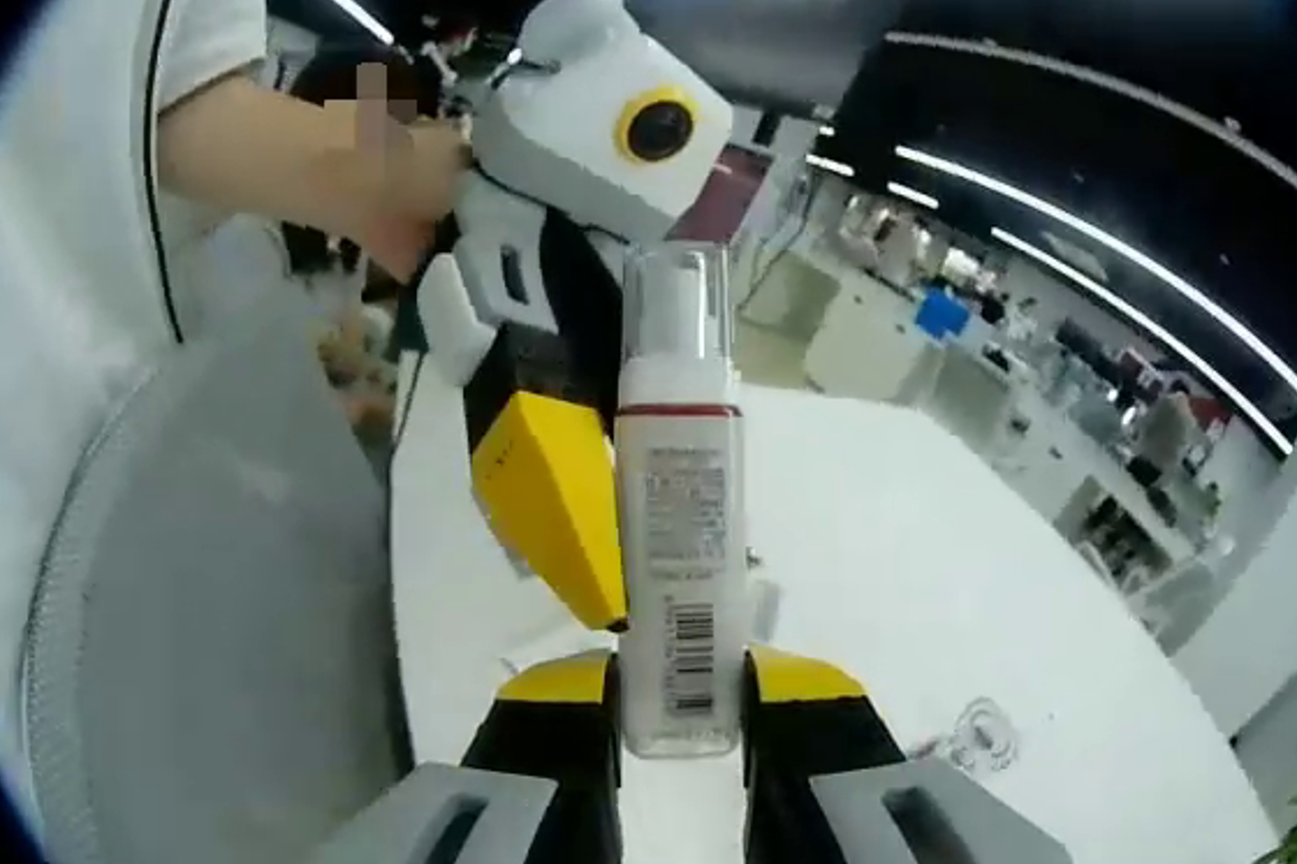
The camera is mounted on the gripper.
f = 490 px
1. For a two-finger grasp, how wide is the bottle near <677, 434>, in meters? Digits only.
0.025
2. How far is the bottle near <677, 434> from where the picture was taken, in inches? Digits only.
4.0
